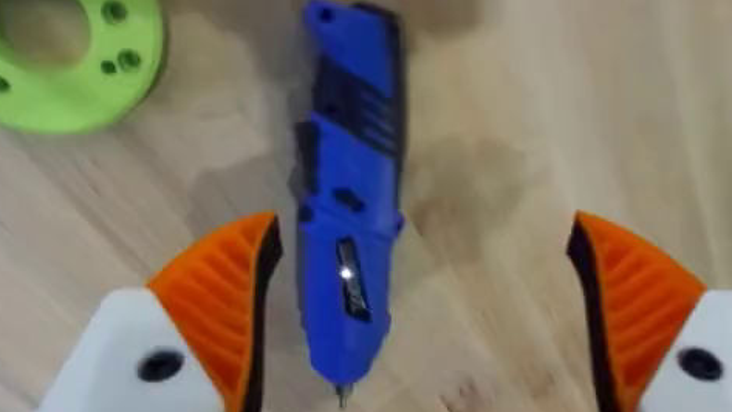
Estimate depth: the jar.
I don't see a jar.
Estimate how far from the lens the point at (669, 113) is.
about 13.0 inches
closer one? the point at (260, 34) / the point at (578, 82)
the point at (260, 34)
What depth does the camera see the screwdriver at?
about 9.1 inches
